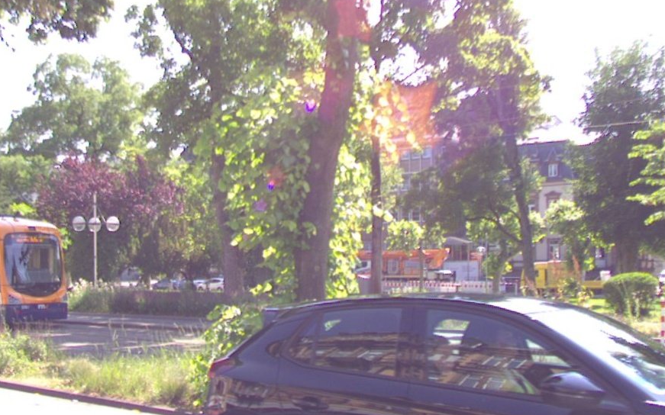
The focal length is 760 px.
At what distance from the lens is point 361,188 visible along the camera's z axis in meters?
9.52

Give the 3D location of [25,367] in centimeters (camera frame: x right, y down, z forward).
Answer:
(-488, 247, 1151)

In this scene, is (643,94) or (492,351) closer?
(492,351)

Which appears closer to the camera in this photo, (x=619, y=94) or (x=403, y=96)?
(x=403, y=96)

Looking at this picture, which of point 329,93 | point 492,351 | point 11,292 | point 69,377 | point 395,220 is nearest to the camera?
point 492,351

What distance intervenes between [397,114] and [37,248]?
16001 mm

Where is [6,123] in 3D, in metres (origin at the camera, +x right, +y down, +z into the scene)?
(-26.80, -6.89, 60.29)

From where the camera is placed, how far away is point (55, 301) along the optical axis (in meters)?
21.2

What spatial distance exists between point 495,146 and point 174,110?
2487 centimetres

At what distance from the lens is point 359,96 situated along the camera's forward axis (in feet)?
28.7

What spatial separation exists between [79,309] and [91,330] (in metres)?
8.60

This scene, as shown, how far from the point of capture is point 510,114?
48391 mm

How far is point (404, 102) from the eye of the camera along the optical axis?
9.14 meters

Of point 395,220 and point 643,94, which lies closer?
point 395,220

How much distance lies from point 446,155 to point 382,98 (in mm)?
35747

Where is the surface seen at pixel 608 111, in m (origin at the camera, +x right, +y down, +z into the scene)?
(14.33, -4.81, 43.23)

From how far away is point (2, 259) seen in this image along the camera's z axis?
20.3 m

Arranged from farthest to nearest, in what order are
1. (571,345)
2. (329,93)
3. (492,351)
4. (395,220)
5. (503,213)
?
(503,213), (395,220), (329,93), (492,351), (571,345)

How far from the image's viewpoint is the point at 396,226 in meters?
9.53

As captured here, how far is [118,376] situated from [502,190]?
3641 cm

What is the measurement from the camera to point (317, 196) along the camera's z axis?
28.3ft

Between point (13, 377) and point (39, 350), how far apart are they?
160cm

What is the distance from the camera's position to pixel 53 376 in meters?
10.9
